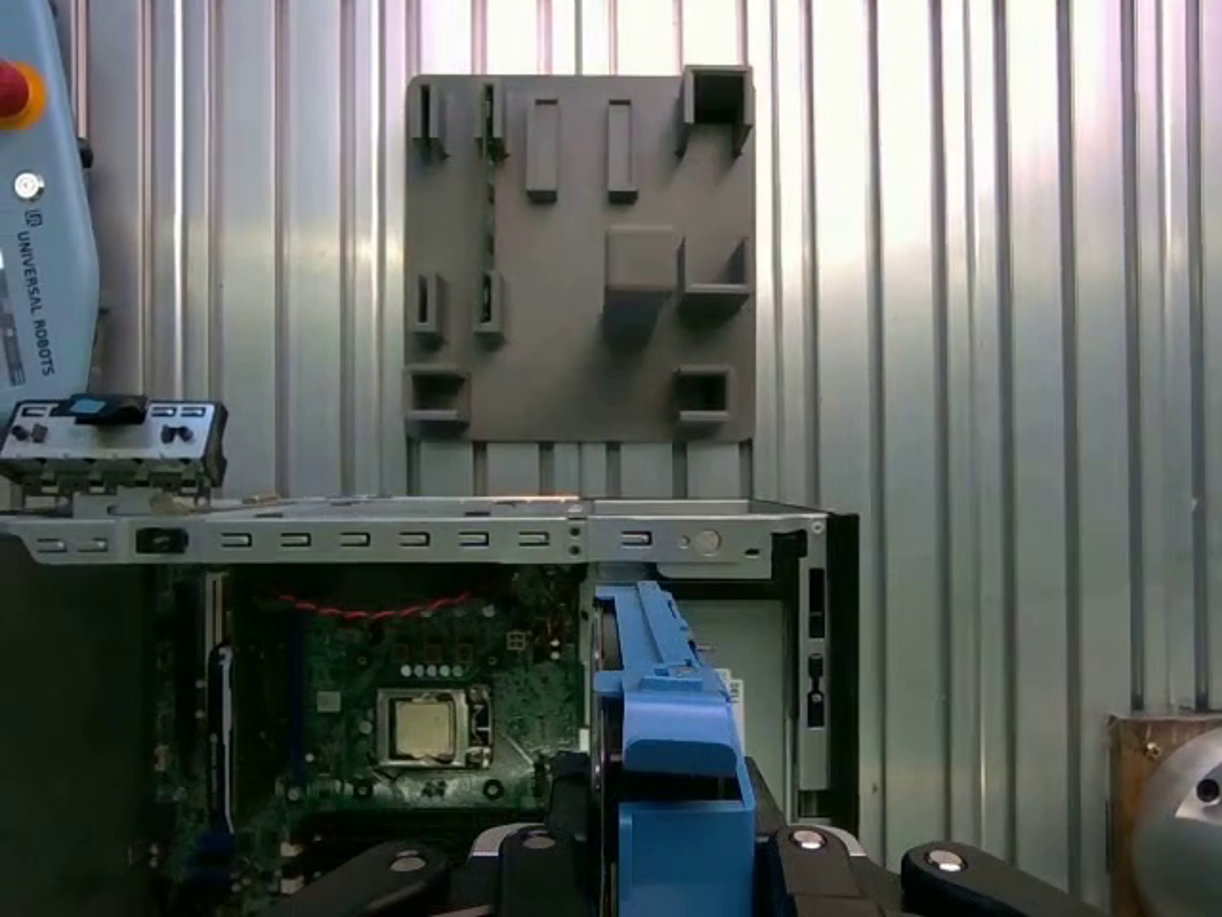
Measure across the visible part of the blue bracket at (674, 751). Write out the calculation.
True span ~ 1.7 cm
Edges: (623, 757), (739, 744)
Span in pixels = sqrt((739 - 623)**2 + (757 - 744)**2) = 117 px
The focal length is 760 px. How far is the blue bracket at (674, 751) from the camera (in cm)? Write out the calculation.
Distance from the camera = focal length * true span / span in pixels = 760 * 1.7 / 117 = 11.0 cm
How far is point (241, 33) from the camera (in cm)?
45.2
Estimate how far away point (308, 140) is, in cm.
45.2
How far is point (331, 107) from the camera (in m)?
0.45
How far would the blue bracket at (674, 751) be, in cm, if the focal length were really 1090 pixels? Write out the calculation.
Distance from the camera = focal length * true span / span in pixels = 1090 * 1.7 / 117 = 15.8 cm
